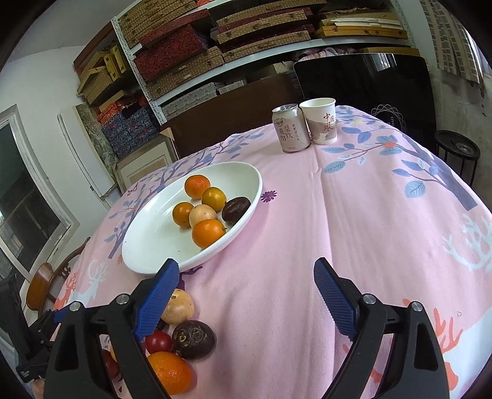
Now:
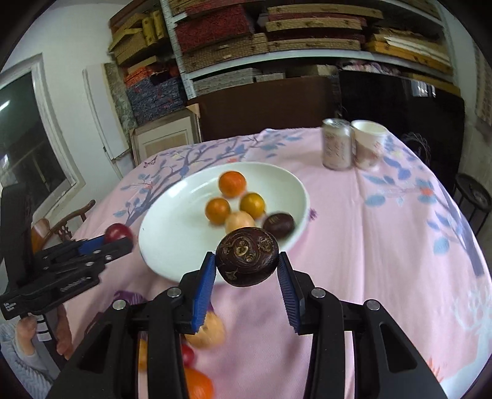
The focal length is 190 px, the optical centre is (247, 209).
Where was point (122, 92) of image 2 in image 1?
[98, 130]
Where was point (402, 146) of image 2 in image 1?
[362, 114]
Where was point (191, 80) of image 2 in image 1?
[159, 106]
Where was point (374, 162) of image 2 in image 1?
[332, 134]
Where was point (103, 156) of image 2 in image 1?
[91, 195]
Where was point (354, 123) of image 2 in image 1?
[302, 103]
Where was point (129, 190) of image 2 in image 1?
[116, 217]
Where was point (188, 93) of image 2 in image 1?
[159, 119]
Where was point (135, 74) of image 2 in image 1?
[107, 111]
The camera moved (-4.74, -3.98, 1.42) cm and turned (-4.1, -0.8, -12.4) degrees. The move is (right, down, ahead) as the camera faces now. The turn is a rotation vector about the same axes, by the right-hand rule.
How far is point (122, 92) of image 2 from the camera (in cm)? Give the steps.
In image 1: (98, 130)
Lens distortion: too large to triangulate
Estimated depth ≈ 108.9 cm
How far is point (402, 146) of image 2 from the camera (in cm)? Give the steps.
In image 1: (362, 114)
Lens distortion: too large to triangulate
Estimated depth ≈ 33.8 cm
